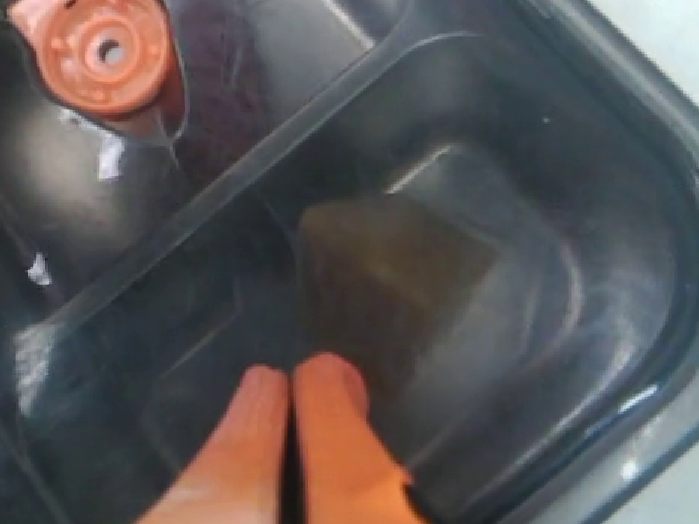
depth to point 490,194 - 7 inches
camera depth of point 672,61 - 8 inches
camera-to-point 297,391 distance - 4 inches
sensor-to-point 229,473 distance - 3 inches
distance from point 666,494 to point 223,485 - 5 inches
